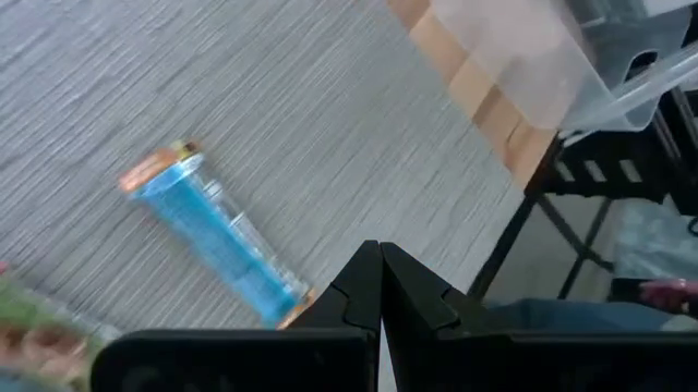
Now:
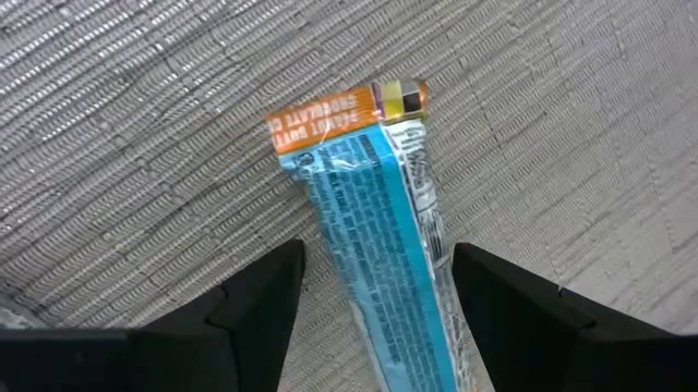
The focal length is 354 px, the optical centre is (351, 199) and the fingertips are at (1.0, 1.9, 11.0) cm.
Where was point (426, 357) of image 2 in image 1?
[255, 270]
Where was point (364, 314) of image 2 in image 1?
[209, 258]
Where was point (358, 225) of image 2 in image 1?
[181, 211]
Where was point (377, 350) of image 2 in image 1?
[229, 275]
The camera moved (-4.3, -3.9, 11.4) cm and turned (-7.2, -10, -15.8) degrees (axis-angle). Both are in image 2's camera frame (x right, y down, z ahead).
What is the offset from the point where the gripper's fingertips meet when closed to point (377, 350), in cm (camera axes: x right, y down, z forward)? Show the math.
Same point in image 1: (229, 275)
Lens distortion: small
Without the rotation = (229, 275) rotated by (7.2, 10, 15.8) degrees = (286, 202)
Disparity in y = 202 - 350 = -148 px
Pixels from centre = 202 - 199 = 3 px
Depth = (focal length × move down - pixels from centre × move ahead) / disparity = (354 × (-3.9) - 3 × 11.4) / (-148) = (-1380.6 - 34.2) / (-148) = -1414.8 / (-148) = 9.6 cm
Right of the camera = (x - centre x) × depth / focal length = (377 - 351) × 9.6 / 354 = 0.7 cm
Down from the camera = (y - centre y) × depth / focal length = (350 - 199) × 9.6 / 354 = 4.1 cm
Offset = (right, down, depth) - fingertips = (0.7, 4.1, 9.6) - (1.0, 1.9, 11.0) = (-0.3, 2.2, -1.4) cm
If I closed now, would that point be between the fingertips? maybe
